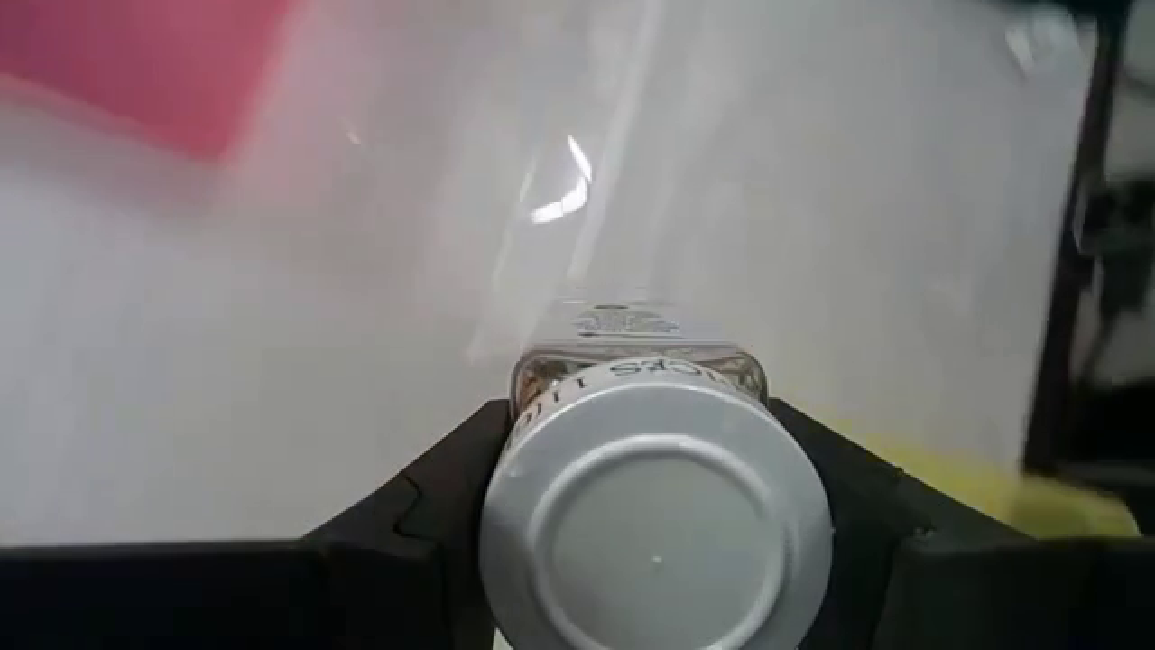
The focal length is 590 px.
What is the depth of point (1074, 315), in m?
0.375
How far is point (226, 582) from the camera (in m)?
0.034
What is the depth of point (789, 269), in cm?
34.6
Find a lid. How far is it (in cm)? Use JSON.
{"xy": [656, 517], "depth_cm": 7.5}
